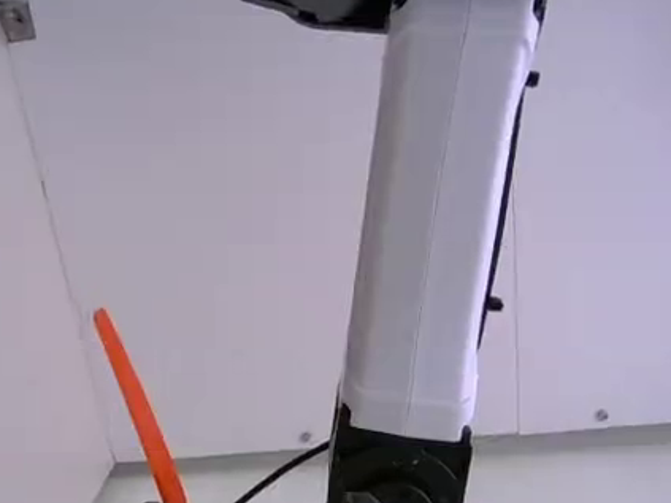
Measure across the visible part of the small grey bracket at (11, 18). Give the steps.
Real size ≈ 4.5 cm
Edges: (11, 2), (11, 42)
Size in the image = 42 − 2 = 40 px
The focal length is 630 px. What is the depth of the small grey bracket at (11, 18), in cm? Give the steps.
Depth = focal length × real size / size in the image = 630 × 4.5 / 40 = 70.9 cm
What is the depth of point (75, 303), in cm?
87.7
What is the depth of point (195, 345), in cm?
88.3
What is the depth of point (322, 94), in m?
0.754
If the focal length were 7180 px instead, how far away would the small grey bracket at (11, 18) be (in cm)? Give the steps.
Depth = focal length × real size / size in the image = 7180 × 4.5 / 40 = 807.8 cm
